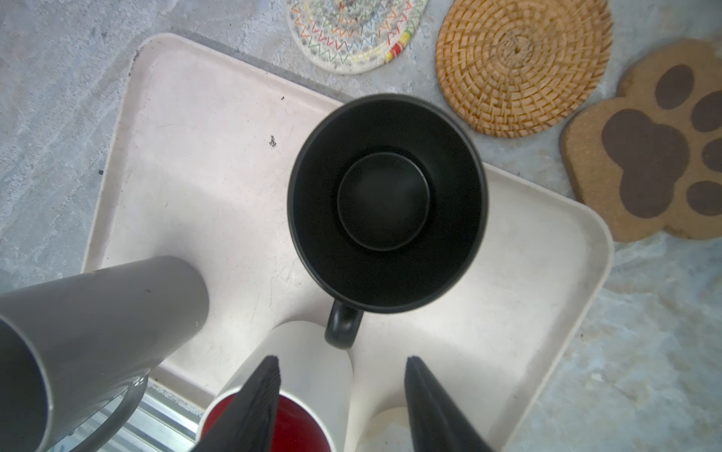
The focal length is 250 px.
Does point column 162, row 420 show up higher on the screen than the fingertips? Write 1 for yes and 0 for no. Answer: 0
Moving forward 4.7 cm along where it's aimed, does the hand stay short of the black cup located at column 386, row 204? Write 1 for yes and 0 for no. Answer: 1
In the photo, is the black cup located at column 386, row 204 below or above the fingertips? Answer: above
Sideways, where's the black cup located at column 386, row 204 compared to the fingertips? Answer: right by 0.036 m
